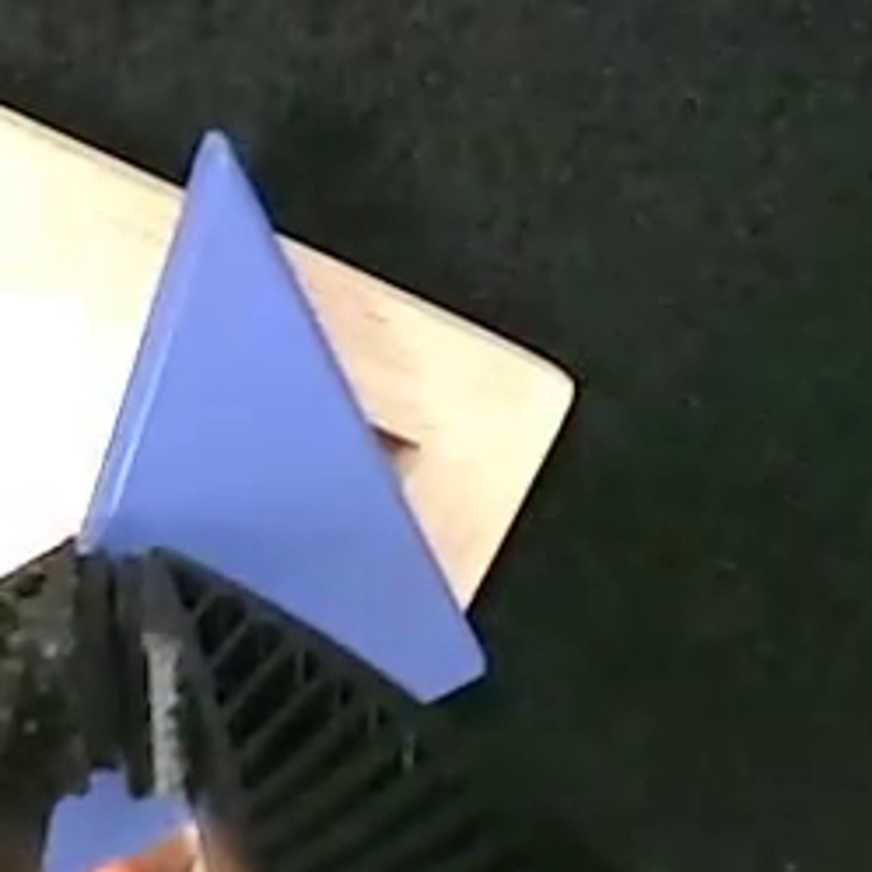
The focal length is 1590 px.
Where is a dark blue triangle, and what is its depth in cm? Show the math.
Location: (271, 460)
Endpoints: (82, 538), (352, 403)
Apparent span = sqrt((352 - 82)**2 + (538 - 403)**2) = 302 px
Real span ~ 2.5 cm
Distance from the camera = focal length * real span / apparent span = 1590 * 2.5 / 302 = 13.2 cm
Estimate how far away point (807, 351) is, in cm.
14.1
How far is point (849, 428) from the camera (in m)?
0.142
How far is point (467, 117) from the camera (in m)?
0.134
